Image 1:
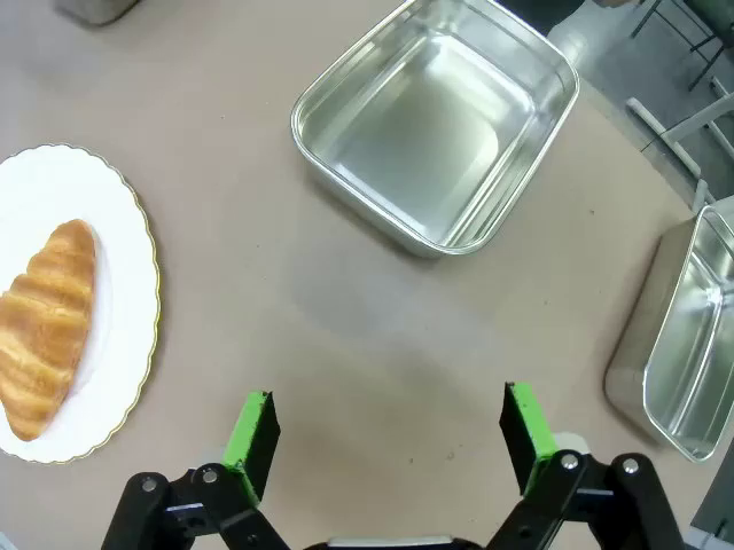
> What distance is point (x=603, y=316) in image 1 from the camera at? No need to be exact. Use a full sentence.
Relative to the camera, point (x=603, y=316) in image 1 sits at a depth of 11 in.
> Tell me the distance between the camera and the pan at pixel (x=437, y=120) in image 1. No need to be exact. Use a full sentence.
The depth of the pan at pixel (x=437, y=120) in image 1 is 11 in.
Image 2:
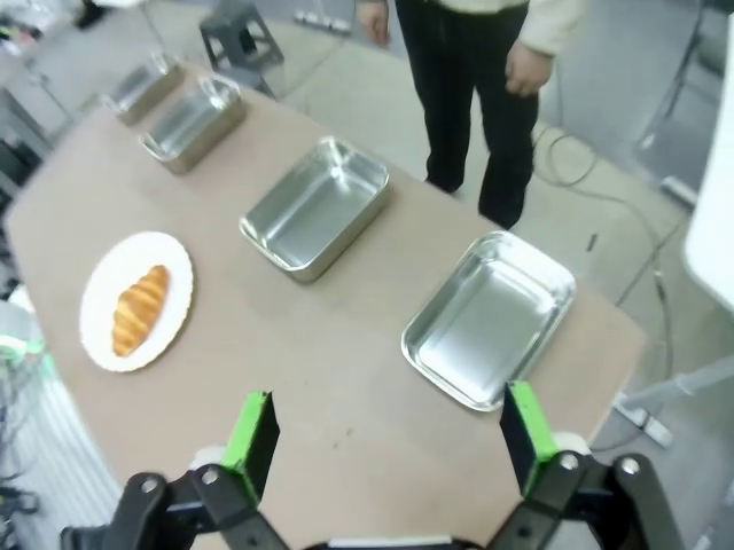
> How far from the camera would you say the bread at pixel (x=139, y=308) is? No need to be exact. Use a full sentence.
From the lens, the bread at pixel (x=139, y=308) is about 20 in away.
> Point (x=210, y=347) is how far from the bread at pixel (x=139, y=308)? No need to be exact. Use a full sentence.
A string stretched from the bread at pixel (x=139, y=308) to point (x=210, y=347) would measure 5 in.
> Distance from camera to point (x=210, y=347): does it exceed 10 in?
yes
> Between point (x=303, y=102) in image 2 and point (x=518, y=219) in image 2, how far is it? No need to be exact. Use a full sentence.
Point (x=303, y=102) in image 2 lies at a distance from point (x=518, y=219) in image 2 of about 49 in.
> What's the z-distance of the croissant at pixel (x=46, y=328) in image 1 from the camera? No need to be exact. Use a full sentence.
Relative to the camera, the croissant at pixel (x=46, y=328) in image 1 sits at a depth of 7 in.
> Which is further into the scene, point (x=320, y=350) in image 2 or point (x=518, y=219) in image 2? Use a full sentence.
Comparing point (x=518, y=219) in image 2 and point (x=320, y=350) in image 2, the more distant object is point (x=518, y=219) in image 2.
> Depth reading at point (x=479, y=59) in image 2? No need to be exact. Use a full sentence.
Point (x=479, y=59) in image 2 has a depth from the camera of 31 in.
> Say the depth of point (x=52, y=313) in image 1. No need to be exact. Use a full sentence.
The distance between the lens and point (x=52, y=313) in image 1 is 7 in.
